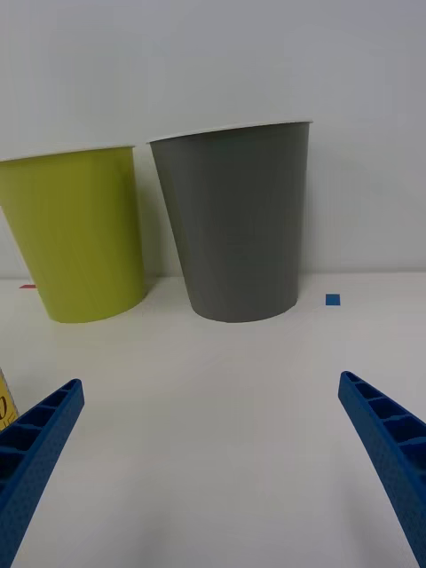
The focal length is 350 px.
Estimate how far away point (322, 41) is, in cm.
45.0
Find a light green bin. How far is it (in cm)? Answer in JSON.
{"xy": [79, 232], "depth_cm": 44.9}
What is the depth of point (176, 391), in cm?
32.8
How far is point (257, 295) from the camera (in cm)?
42.6
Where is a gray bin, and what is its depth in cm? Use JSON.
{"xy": [235, 216], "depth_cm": 38.4}
